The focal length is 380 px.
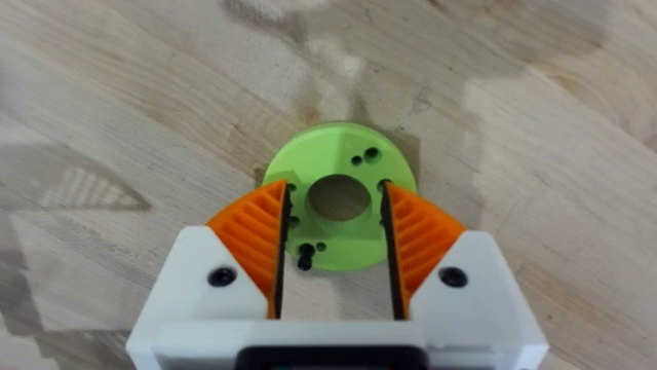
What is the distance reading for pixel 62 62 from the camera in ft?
0.698

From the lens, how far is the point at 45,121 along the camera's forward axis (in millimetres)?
225

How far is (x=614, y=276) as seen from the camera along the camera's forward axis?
0.773 ft

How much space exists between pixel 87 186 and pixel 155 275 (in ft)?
0.239

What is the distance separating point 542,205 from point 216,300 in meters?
0.196

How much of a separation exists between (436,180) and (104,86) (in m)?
0.201

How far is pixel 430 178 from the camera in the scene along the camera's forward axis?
22.2 centimetres

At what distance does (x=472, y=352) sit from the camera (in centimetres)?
9.8

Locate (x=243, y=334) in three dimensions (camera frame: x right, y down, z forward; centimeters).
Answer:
(-2.3, 4.0, 9.7)

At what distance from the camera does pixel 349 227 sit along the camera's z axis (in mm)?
225

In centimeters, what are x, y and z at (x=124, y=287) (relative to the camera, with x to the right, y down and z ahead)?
(-14.5, 7.5, 26.1)

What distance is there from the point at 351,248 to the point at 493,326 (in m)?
0.125

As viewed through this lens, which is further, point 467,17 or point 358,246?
point 358,246

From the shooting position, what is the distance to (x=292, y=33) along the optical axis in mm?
200

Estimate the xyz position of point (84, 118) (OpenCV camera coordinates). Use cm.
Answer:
(-14.8, -3.6, 22.3)

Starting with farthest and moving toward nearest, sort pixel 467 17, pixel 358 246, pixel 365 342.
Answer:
pixel 358 246
pixel 467 17
pixel 365 342

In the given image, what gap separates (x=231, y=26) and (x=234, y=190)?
9.5cm

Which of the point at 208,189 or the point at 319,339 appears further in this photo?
the point at 208,189

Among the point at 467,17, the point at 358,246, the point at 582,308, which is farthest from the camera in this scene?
the point at 582,308

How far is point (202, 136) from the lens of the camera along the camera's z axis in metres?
0.222

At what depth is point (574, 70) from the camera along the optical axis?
0.198m

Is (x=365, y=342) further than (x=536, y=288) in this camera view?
No

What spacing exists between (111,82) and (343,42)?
0.441ft
